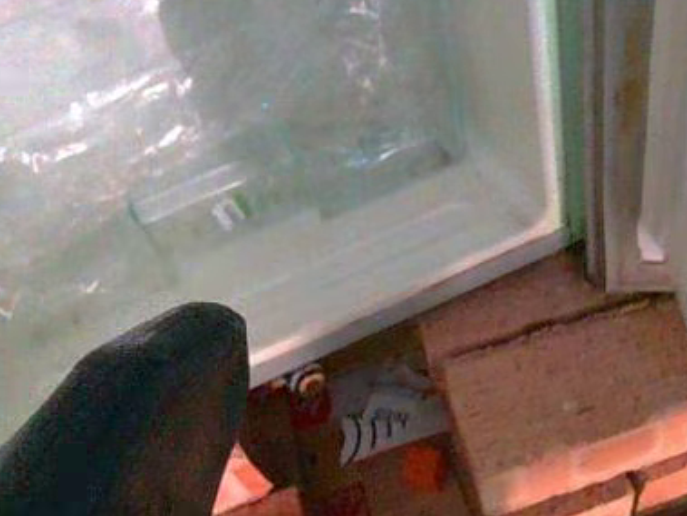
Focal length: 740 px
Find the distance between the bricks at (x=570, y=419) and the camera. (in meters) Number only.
0.429
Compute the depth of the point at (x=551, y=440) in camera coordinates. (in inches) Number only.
16.7
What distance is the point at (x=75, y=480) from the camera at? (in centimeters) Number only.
6.4
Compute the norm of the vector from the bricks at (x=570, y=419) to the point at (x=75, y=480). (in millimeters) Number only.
406
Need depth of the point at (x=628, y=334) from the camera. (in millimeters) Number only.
455
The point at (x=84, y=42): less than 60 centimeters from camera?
yes
